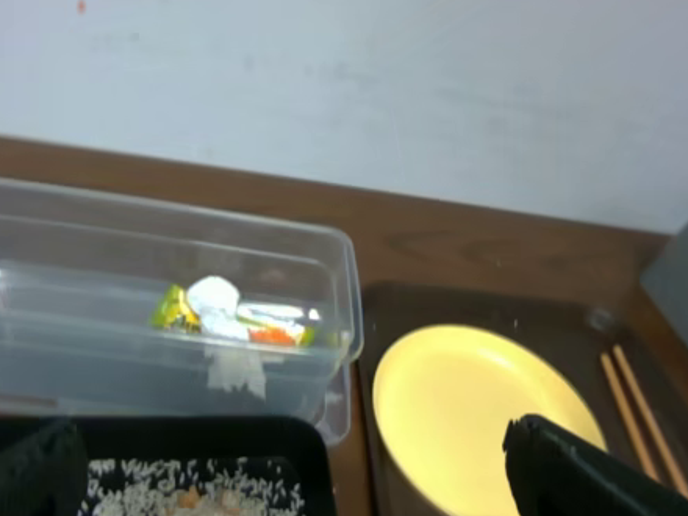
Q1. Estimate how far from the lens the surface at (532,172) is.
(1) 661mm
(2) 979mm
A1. 1

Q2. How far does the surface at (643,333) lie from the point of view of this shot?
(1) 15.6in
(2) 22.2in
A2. 2

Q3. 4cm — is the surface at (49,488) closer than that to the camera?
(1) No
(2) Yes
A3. 1

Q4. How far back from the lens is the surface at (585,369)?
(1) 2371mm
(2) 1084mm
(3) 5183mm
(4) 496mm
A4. 4

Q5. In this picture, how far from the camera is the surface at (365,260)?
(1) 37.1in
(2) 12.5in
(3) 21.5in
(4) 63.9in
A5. 3

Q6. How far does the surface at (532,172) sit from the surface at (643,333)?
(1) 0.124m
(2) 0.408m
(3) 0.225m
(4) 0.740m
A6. 3

